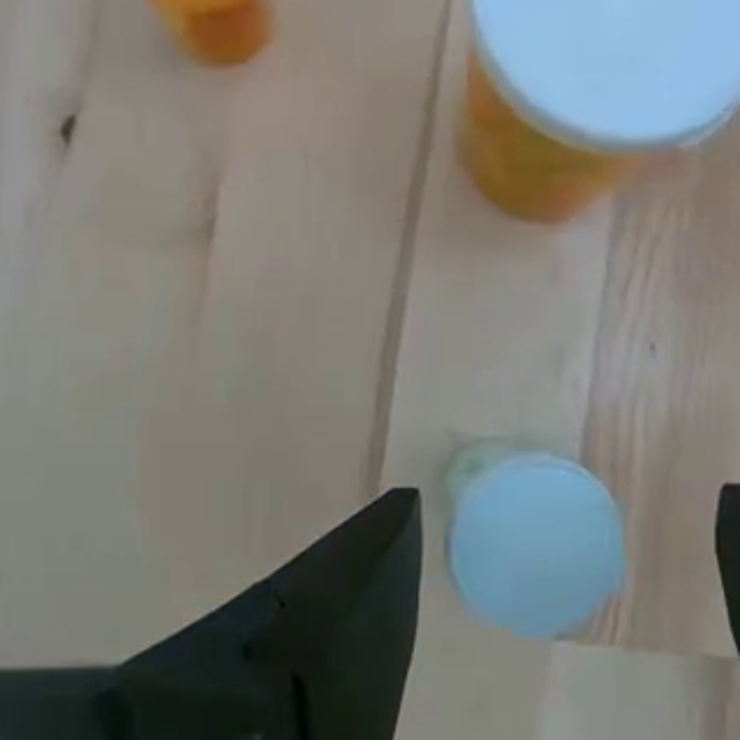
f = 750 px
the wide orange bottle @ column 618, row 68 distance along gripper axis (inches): 0.7
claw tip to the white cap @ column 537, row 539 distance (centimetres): 0.5
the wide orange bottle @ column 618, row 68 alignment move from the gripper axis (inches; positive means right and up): (0.4, 2.4)
